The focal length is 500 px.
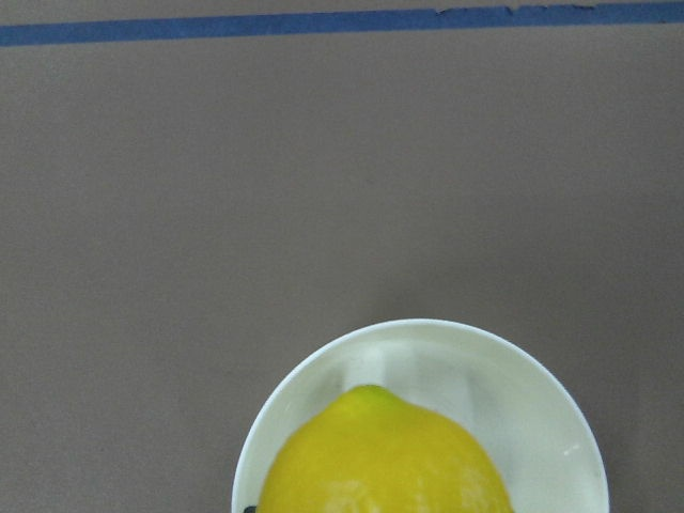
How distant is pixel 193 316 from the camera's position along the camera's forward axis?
0.687ft

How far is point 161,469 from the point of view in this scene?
0.20 metres

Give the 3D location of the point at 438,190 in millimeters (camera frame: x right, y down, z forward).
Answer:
(41, -29, 210)

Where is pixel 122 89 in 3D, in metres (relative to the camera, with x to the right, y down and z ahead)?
(-0.096, -0.075, 0.217)

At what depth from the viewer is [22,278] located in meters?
0.21

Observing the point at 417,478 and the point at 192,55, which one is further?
the point at 192,55

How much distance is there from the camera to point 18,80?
0.22m

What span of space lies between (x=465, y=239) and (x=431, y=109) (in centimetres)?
5.8

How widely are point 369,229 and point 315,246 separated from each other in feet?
0.08

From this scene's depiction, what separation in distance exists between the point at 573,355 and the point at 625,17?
0.482 ft

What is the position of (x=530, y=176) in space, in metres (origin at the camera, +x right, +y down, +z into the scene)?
(0.079, -0.035, 0.210)

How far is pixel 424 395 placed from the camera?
0.637ft

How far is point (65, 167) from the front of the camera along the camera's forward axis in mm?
216

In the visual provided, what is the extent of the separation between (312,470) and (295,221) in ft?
0.33

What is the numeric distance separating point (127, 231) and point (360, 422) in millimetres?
129

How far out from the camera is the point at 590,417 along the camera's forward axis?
0.20 meters

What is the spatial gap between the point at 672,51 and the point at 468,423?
0.591 feet

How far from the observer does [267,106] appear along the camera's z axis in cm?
21.5

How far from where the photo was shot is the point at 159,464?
0.673 ft

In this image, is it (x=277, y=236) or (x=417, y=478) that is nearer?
(x=417, y=478)
